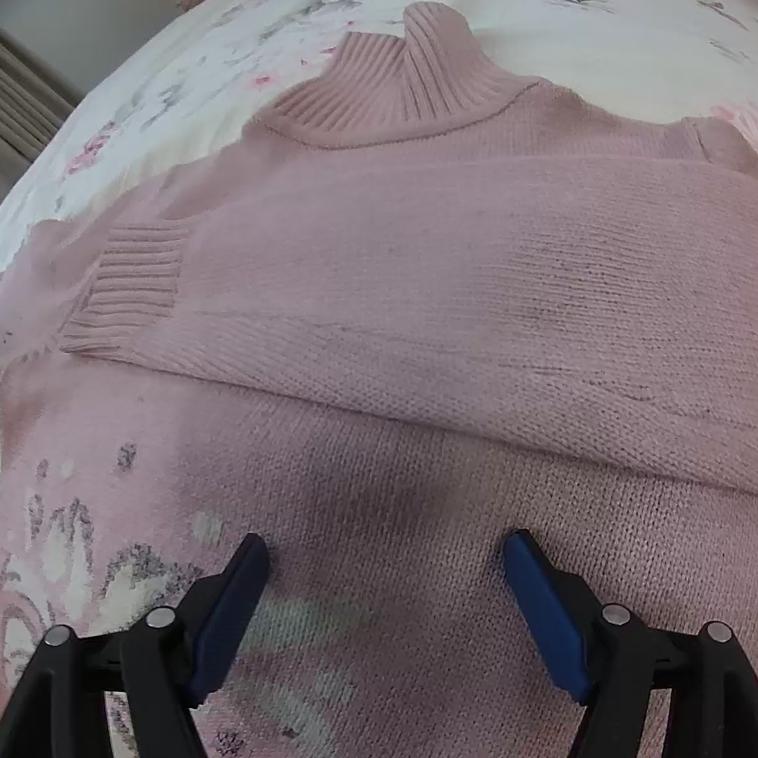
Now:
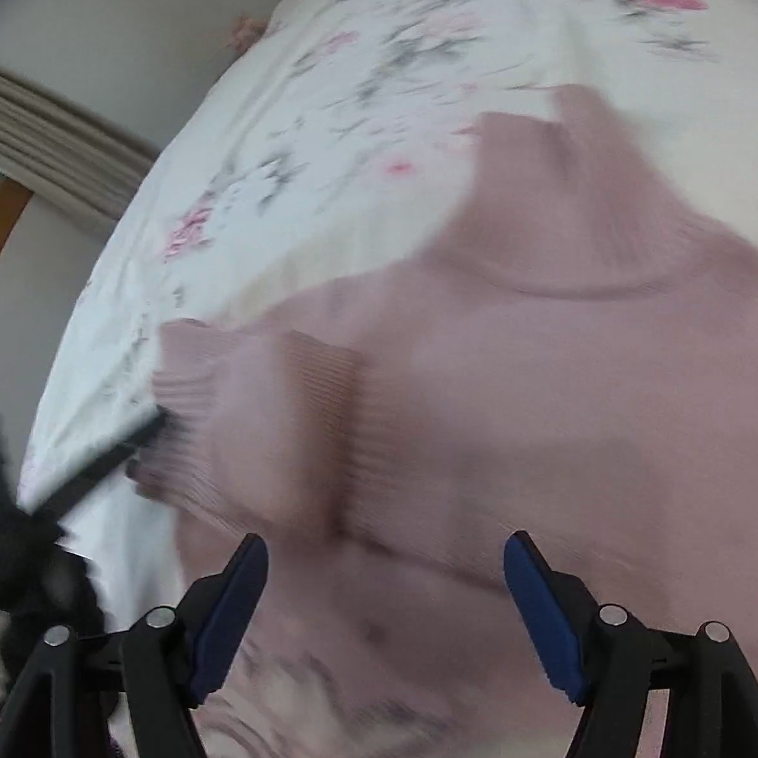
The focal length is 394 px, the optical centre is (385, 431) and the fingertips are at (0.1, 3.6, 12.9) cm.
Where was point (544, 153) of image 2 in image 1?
[387, 58]
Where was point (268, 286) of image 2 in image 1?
[126, 180]
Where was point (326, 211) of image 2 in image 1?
[188, 118]
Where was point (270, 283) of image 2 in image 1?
[129, 177]
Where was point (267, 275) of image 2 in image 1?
[128, 172]
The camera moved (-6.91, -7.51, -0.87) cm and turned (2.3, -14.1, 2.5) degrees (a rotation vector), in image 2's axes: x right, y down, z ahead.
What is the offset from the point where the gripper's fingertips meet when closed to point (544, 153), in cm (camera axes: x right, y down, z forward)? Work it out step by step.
Same point in image 1: (387, 58)
Lens distortion: too large to triangulate
Depth by eye ≈ 19.6 cm
Right of the camera ≈ 10.5 cm
Down from the camera ≈ -18.4 cm
From the fingertips = (right, down, depth) − fingertips = (10.5, -18.4, 19.6) − (0.1, 3.6, 12.9) = (10.4, -22.0, 6.7) cm
If I closed now, would that point be between the fingertips? no
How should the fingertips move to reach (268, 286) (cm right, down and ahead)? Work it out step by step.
Same point in image 1: (126, 180)
Lens distortion: too large to triangulate
Depth by eye ≈ 28.5 cm
Right of the camera ≈ -9.2 cm
Down from the camera ≈ -11.4 cm
From the fingertips = (right, down, depth) − fingertips = (-9.2, -11.4, 28.5) − (0.1, 3.6, 12.9) = (-9.3, -15.0, 15.6) cm
If I closed now, would that point be between the fingertips? no
